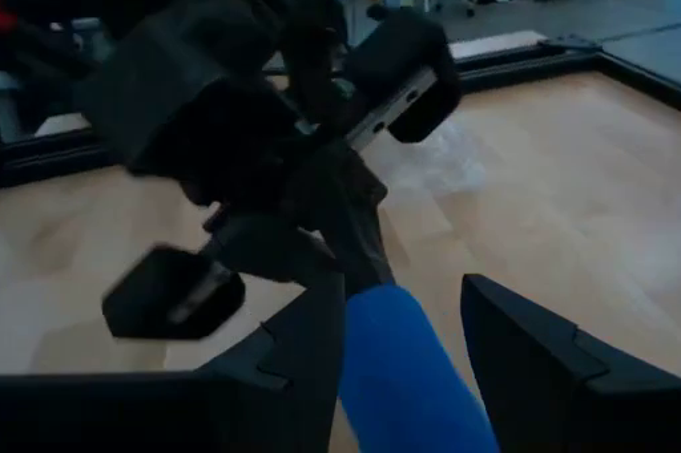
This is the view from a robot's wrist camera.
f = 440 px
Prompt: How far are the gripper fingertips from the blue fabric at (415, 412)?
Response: Approx. 48 millimeters

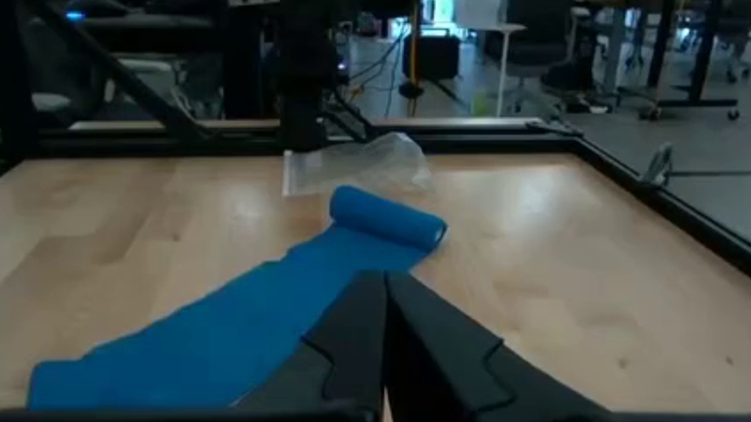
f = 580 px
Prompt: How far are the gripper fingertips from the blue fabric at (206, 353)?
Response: Approx. 285 millimeters

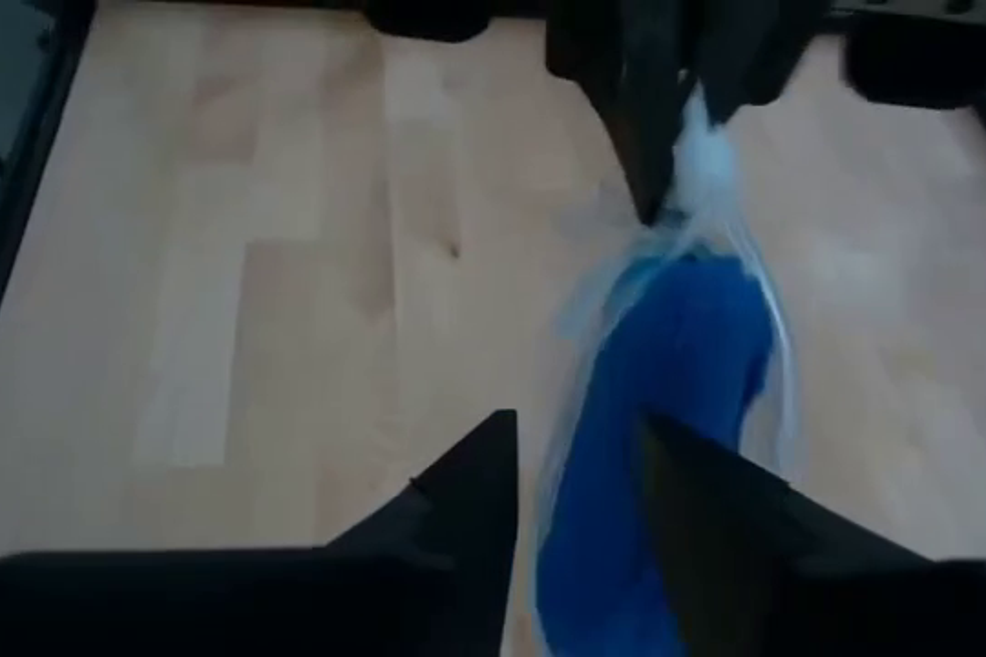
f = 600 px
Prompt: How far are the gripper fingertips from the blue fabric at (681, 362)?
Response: Approx. 24 millimeters

